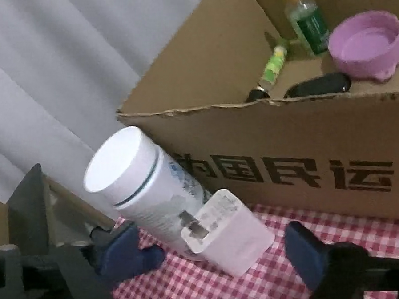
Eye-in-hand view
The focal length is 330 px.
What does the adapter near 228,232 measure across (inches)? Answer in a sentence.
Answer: I'd say 2.2 in.
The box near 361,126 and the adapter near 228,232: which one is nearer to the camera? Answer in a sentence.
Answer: That's the box.
